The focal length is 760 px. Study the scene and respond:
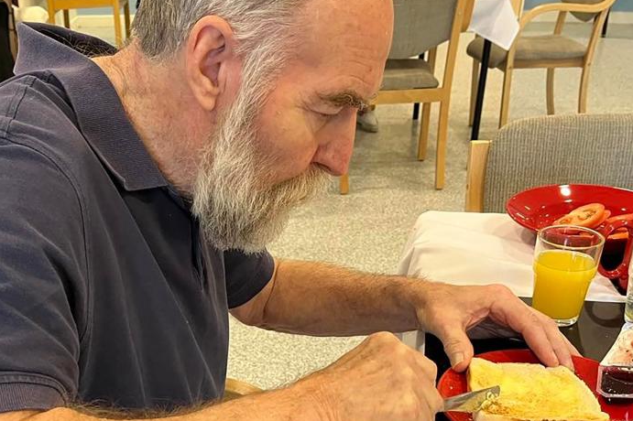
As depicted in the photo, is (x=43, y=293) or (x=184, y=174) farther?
(x=184, y=174)

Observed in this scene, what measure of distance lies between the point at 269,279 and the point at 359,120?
285 centimetres

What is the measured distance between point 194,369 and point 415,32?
2.41 metres

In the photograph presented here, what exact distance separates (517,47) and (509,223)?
2.56 m

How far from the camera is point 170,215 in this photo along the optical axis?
916 millimetres

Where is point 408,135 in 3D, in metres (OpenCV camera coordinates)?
(0.47, -0.38, 3.94)

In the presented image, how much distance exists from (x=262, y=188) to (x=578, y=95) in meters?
3.87

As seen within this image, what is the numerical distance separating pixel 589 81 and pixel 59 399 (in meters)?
4.80

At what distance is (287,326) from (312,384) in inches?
20.4

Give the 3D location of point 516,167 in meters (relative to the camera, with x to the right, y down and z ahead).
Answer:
(0.41, -0.09, 1.57)

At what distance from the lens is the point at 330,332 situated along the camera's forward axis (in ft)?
4.08

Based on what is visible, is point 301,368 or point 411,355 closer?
point 411,355

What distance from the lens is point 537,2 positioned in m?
6.24

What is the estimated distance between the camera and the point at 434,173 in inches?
137

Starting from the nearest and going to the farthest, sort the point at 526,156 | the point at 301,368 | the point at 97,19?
the point at 526,156 < the point at 301,368 < the point at 97,19

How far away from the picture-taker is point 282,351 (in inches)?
87.4

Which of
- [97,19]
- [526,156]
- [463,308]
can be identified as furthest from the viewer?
[97,19]

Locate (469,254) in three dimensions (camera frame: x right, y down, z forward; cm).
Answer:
(25, 7, 123)

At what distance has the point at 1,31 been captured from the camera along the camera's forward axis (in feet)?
10.7

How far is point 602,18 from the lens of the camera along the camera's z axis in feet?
12.7

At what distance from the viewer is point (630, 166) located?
159cm

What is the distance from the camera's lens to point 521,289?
3.79ft

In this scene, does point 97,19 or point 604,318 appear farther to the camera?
point 97,19
